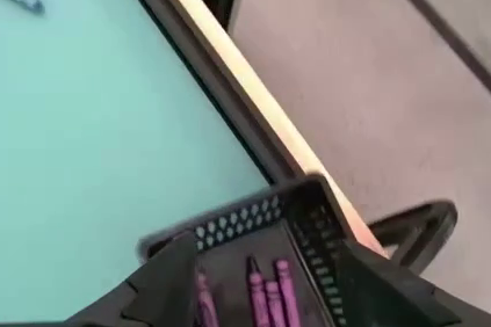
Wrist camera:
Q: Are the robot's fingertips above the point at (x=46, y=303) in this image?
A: yes
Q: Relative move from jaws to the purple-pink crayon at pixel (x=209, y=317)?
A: 2.7 cm to the left / 9.4 cm down / 8.9 cm forward
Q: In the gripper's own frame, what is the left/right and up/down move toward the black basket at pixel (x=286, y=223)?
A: 2.3 cm to the right / 5.4 cm down
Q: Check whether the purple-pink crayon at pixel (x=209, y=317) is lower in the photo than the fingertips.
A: yes
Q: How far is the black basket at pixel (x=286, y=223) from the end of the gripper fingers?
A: around 14.9 cm
